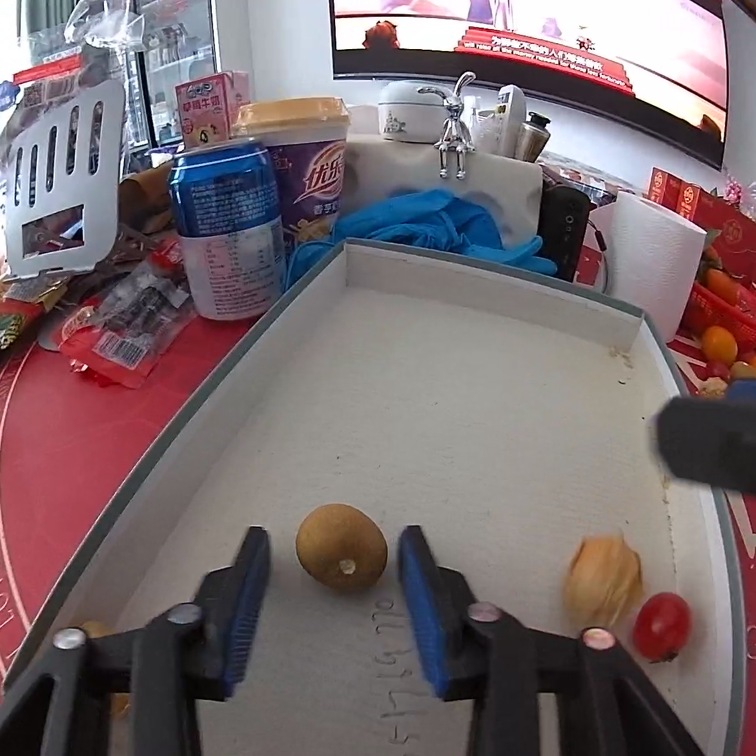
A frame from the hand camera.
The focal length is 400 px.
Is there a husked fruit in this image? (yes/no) yes
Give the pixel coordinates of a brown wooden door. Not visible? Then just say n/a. n/a
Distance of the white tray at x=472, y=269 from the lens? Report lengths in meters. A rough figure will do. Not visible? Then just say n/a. 0.22 m
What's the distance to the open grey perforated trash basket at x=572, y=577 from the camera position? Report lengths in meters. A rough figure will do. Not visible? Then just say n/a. n/a
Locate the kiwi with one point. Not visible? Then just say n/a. x=341, y=547
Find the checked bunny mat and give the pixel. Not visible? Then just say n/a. n/a
